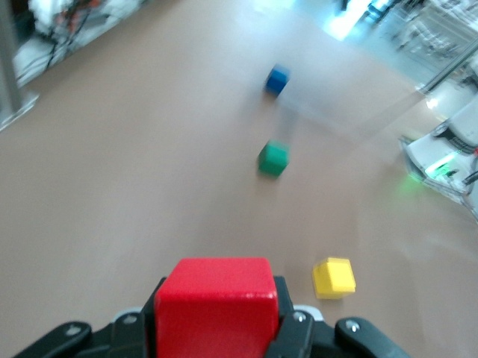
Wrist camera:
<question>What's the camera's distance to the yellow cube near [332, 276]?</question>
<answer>The camera is separated from the yellow cube near [332, 276] by 49.1 centimeters.</answer>
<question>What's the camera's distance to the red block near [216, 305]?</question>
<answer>The camera is separated from the red block near [216, 305] by 11.7 centimeters.</answer>
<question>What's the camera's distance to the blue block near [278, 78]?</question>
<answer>The camera is separated from the blue block near [278, 78] by 81.9 centimeters.</answer>
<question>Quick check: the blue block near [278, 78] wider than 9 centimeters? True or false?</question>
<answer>False</answer>
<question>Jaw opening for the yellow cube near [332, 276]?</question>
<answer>Edge to edge, the yellow cube near [332, 276] spans 6.9 centimeters.</answer>
